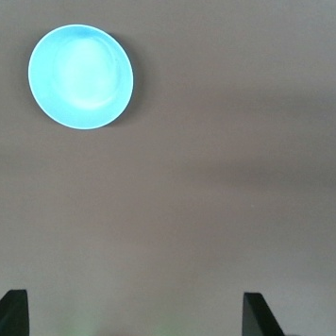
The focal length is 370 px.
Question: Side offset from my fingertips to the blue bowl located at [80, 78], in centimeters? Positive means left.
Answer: 9.0

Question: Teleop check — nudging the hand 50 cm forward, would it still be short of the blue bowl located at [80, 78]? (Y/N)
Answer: N

